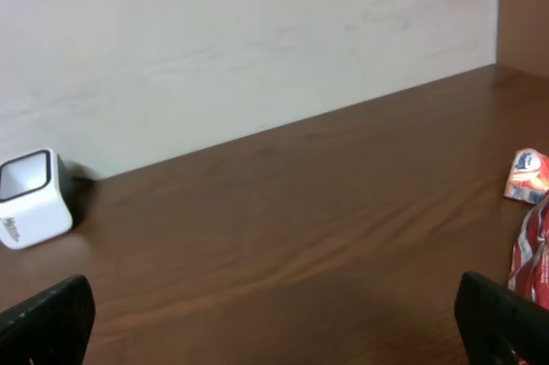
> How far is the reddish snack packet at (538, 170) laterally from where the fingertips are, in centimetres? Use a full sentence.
The left-right offset of the reddish snack packet at (538, 170) with respect to the end effector is 23.9 centimetres right.
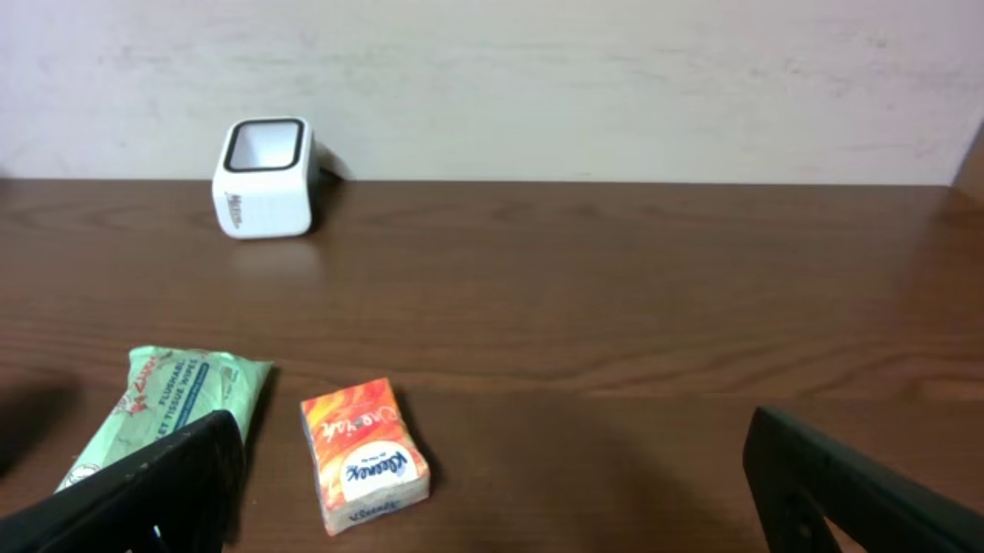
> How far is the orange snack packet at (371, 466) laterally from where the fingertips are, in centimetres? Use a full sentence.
The left-right offset of the orange snack packet at (371, 466) with respect to the end effector is 5.7 centimetres left.
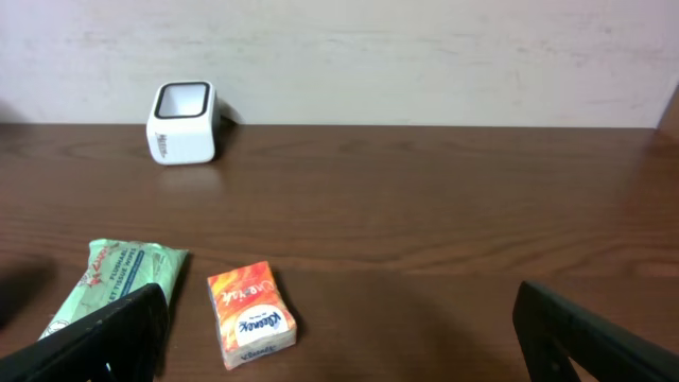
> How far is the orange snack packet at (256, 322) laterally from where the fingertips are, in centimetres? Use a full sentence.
The left-right offset of the orange snack packet at (256, 322) with respect to the end effector is 5.7 centimetres left.
